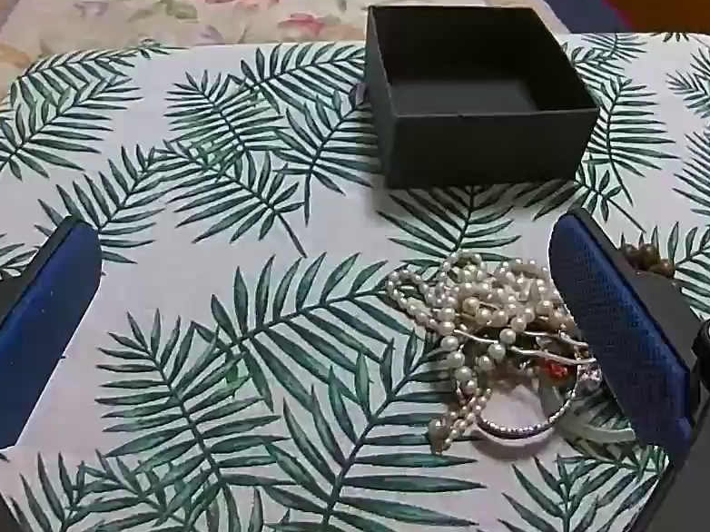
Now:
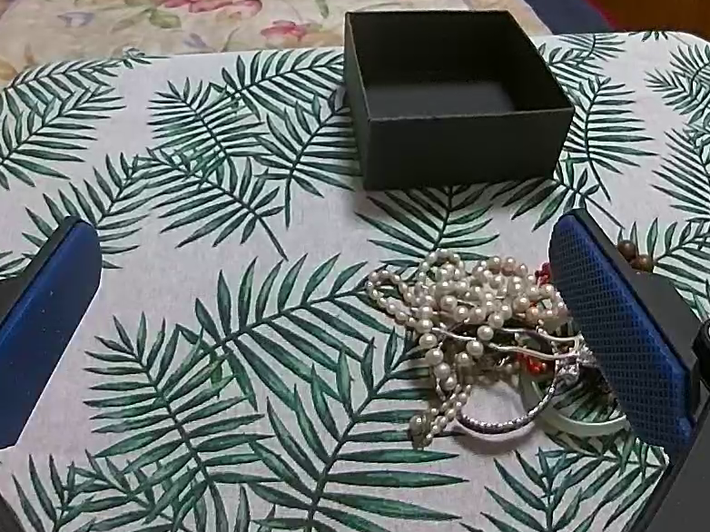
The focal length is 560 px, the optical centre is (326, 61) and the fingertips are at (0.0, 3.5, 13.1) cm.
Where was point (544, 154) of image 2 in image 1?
[566, 155]
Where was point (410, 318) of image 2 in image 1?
[431, 319]
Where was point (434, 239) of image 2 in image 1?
[456, 239]
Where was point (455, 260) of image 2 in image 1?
[477, 260]
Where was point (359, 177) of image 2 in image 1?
[381, 174]
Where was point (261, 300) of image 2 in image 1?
[278, 299]
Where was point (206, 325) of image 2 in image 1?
[222, 323]
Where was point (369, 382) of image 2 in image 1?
[388, 384]
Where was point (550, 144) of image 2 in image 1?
[573, 145]
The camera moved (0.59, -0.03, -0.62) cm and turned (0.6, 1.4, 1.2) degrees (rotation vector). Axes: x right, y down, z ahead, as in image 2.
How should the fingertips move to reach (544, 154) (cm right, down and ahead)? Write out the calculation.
Match in image 1: (566, 155)
Lens distortion: too large to triangulate
Estimated depth ≈ 32.6 cm
Right of the camera ≈ 13.6 cm
Down from the camera ≈ 5.8 cm
Offset = (right, down, depth) - fingertips = (13.6, 5.8, 32.6) - (0.0, 3.5, 13.1) = (13.6, 2.3, 19.5) cm
Would the fingertips close on that exact spot? no
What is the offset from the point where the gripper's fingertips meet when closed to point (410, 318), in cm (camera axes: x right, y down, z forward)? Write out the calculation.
Match in image 1: (431, 319)
Lens distortion: too large to triangulate
Estimated depth ≈ 25.4 cm
Right of the camera ≈ 4.2 cm
Down from the camera ≈ 12.7 cm
Offset = (right, down, depth) - fingertips = (4.2, 12.7, 25.4) - (0.0, 3.5, 13.1) = (4.2, 9.2, 12.3) cm
Would the fingertips close on that exact spot? no
